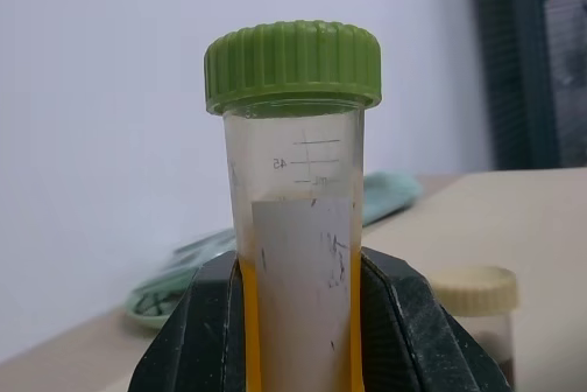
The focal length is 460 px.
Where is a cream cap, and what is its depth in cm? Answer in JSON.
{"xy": [473, 289], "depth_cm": 16.9}
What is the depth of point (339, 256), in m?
0.083
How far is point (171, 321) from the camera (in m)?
0.074
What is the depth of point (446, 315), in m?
0.071
